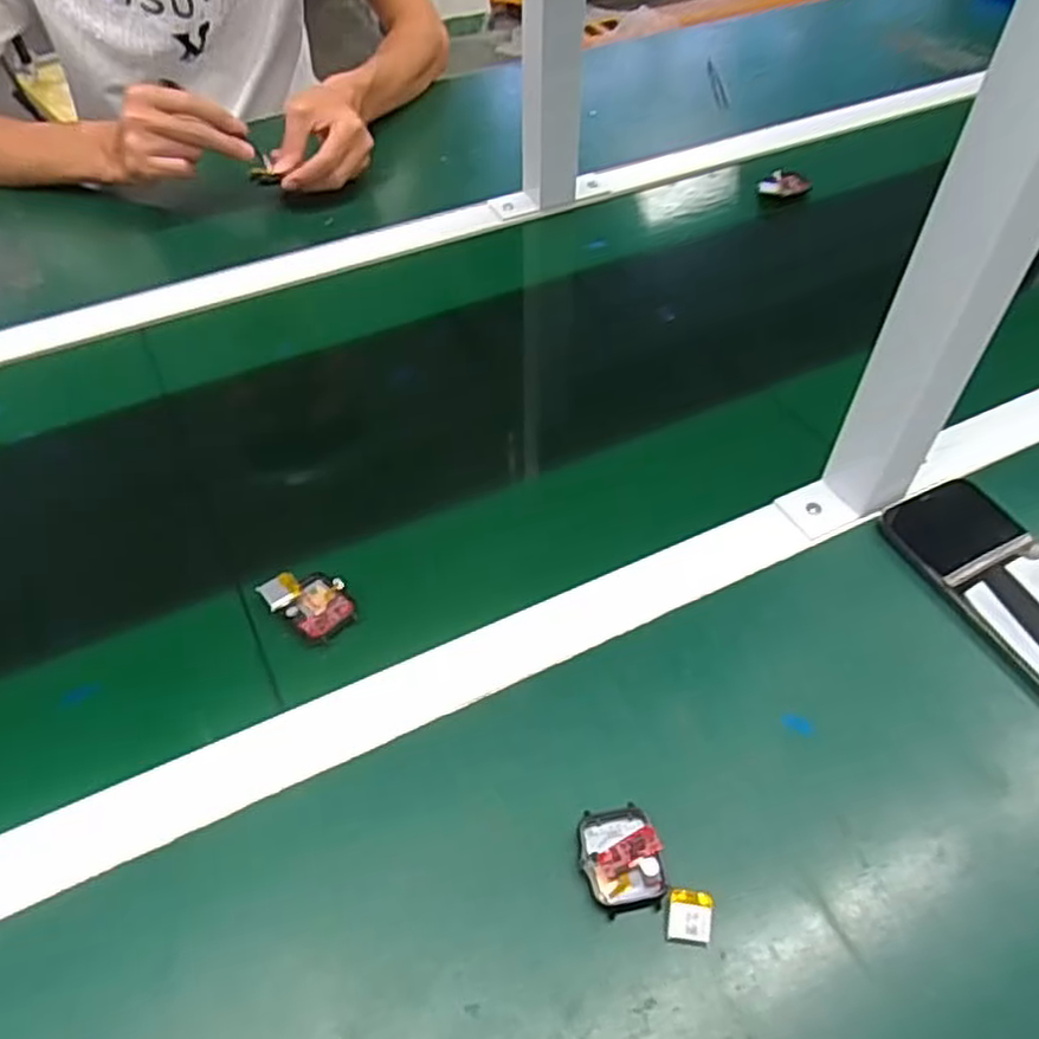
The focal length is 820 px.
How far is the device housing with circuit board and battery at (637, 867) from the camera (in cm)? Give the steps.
Edges: (587, 812), (693, 944)
Actual size ≈ 8.1 cm
Size in pixels = √((693 − 587)² + (944 − 812)²) = 169 px
Depth = focal length × actual size / size in pixels = 820 × 8.1 / 169 = 39.3 cm
